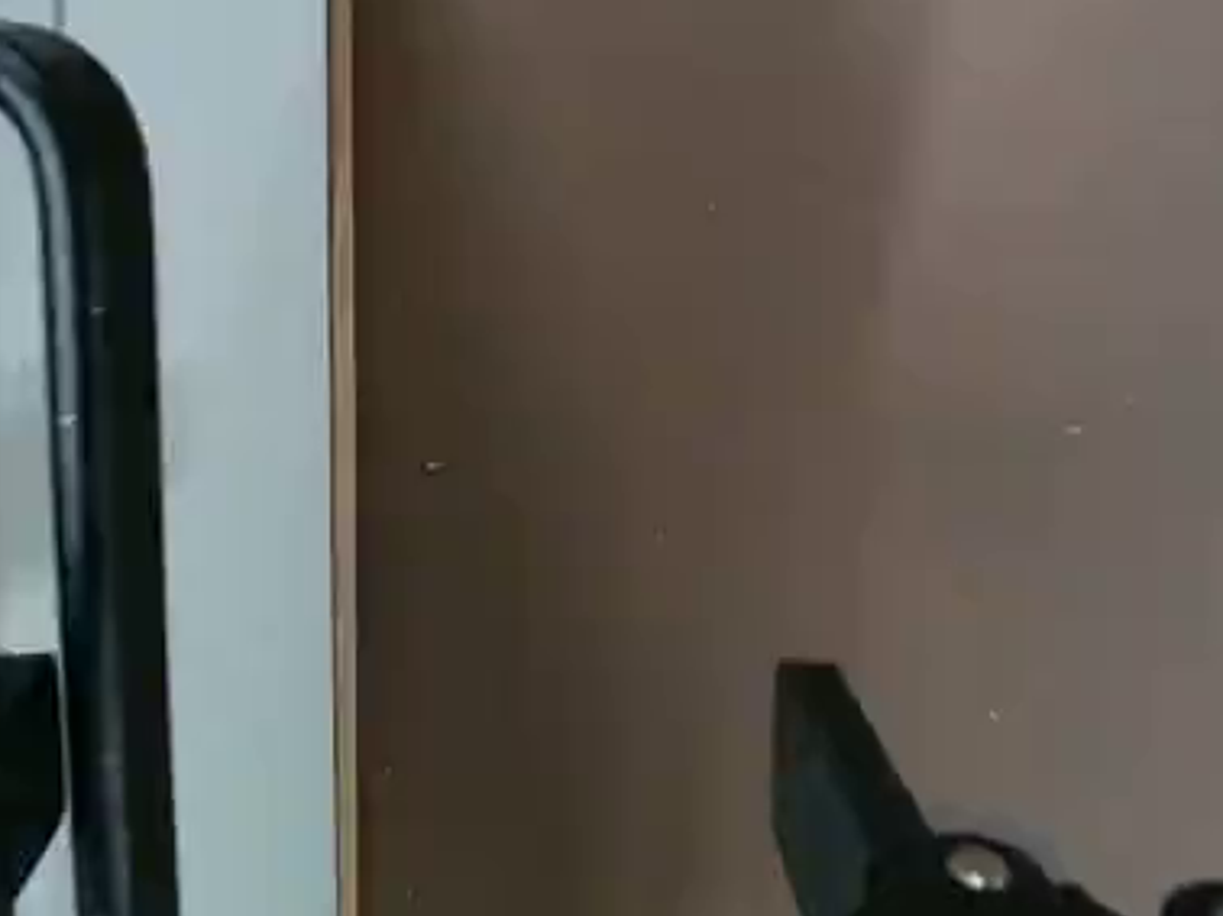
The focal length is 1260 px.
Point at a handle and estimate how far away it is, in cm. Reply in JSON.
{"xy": [118, 451], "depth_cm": 12.0}
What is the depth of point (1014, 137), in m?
0.247
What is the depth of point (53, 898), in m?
0.175
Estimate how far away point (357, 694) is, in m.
0.306
